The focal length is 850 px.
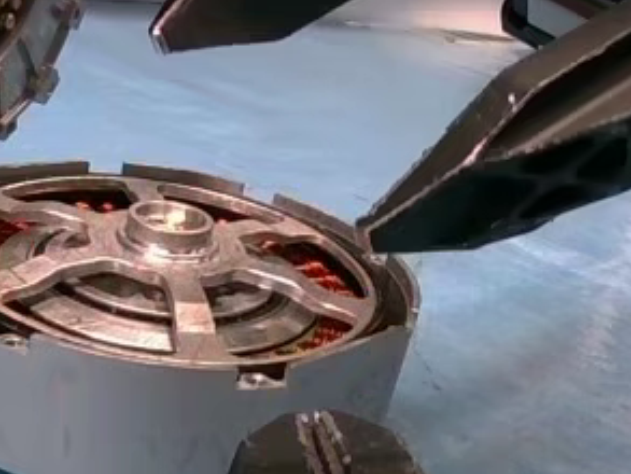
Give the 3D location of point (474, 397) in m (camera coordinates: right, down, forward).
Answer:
(0.037, 0.038, 0.196)

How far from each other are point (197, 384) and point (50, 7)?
4.07 inches

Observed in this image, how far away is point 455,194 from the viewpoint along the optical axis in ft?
0.407

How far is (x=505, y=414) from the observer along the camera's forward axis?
0.192 metres

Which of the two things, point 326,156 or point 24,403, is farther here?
point 326,156

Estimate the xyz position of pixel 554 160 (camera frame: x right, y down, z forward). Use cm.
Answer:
(3.3, -1.0, 12.1)

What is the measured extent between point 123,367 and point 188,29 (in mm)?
90

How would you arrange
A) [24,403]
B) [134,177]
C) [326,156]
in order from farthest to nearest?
[326,156] > [134,177] > [24,403]

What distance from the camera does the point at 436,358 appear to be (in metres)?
0.211

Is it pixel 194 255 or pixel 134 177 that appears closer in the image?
pixel 194 255

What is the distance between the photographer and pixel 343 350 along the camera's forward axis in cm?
12.4

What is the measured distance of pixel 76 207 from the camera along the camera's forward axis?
6.28 inches

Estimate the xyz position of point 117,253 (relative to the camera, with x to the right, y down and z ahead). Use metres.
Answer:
(-0.035, 0.003, 0.145)

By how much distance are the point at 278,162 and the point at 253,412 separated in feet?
0.835

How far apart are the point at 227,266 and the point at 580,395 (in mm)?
107

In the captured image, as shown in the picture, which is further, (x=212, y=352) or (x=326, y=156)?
(x=326, y=156)

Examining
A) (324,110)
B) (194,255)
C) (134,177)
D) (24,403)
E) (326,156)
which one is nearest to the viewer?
(24,403)

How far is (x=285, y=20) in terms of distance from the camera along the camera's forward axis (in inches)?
7.39

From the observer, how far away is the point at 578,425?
196mm

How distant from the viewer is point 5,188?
163mm

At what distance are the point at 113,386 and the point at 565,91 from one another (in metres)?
0.074

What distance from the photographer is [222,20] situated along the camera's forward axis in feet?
0.589
